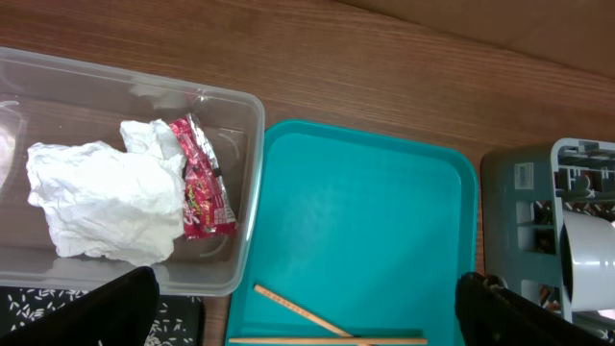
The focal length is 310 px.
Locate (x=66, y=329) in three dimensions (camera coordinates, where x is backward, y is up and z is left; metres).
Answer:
(-0.060, -0.030, 0.047)

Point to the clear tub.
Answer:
(78, 81)

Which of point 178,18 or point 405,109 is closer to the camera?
point 178,18

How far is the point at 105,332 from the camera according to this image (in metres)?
0.072

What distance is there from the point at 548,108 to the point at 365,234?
37.2cm

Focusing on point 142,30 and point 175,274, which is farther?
point 142,30

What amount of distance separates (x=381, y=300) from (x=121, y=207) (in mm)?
322

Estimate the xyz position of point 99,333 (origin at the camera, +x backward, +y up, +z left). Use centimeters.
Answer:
(-7.0, -3.6, 4.7)

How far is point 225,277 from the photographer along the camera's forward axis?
29.8 centimetres

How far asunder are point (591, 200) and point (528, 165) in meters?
0.193

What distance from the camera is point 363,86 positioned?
1.418ft

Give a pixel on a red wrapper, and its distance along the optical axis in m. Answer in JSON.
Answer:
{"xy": [200, 183], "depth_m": 0.349}

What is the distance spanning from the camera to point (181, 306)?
13.44 inches

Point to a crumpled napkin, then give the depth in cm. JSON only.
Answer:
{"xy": [101, 196], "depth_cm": 32.8}

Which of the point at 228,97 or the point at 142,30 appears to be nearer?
the point at 228,97

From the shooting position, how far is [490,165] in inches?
17.30

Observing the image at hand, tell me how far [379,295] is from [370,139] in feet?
0.654

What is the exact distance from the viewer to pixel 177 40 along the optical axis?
38.9 cm

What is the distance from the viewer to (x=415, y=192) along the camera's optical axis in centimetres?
42.3

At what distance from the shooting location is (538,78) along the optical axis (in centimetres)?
49.8
